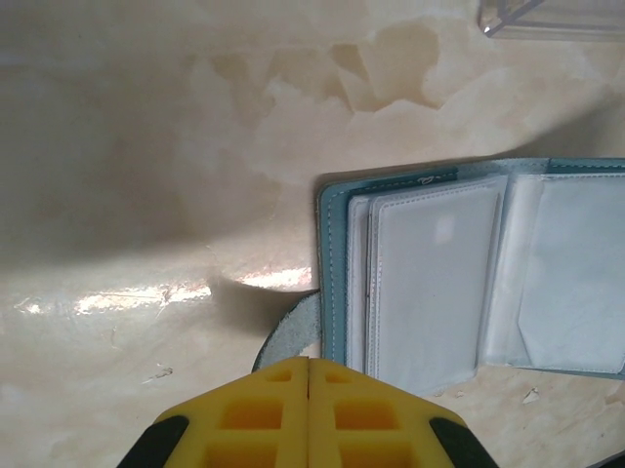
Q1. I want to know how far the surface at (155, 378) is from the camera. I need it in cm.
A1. 13.2

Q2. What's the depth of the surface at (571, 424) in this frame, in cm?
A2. 26.5

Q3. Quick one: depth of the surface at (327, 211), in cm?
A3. 13.0

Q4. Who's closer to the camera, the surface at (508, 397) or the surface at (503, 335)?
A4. surface at (503, 335)

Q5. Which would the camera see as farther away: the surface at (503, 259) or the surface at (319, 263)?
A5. surface at (503, 259)

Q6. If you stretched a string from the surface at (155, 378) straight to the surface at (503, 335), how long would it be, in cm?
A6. 15.2

